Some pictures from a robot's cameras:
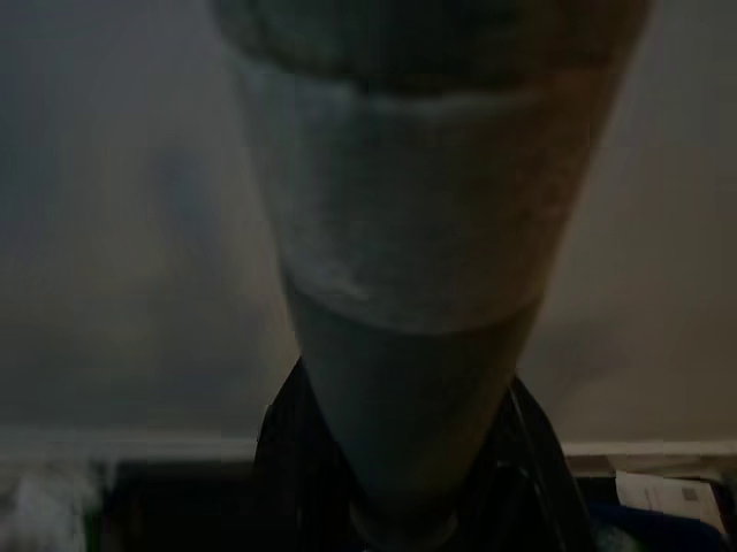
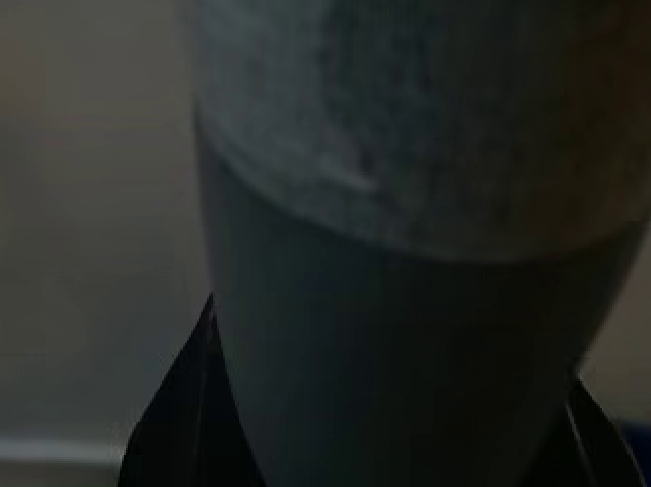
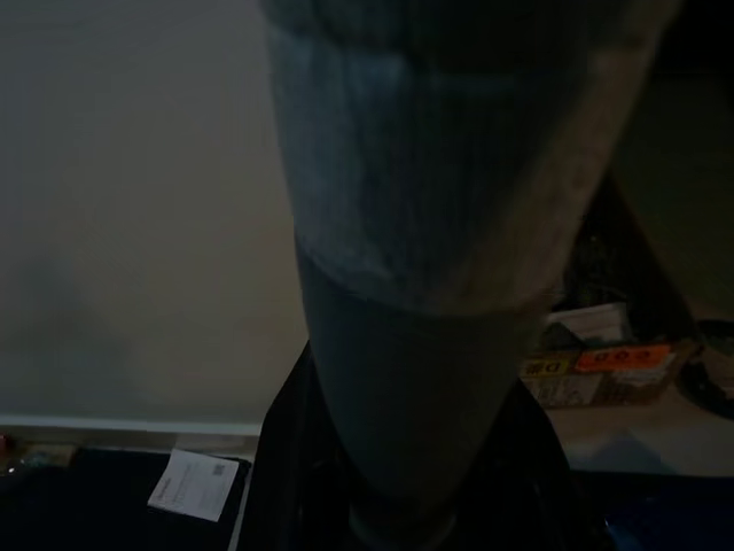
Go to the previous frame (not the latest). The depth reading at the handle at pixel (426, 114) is five centimetres.
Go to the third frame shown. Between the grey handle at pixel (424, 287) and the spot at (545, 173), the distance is two centimetres.
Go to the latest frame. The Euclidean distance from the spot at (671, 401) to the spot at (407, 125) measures sixty-eight centimetres.
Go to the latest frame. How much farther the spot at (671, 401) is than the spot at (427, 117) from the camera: fifty-four centimetres.
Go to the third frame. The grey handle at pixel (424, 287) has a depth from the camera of six centimetres.
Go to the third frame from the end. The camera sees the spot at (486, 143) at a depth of six centimetres.
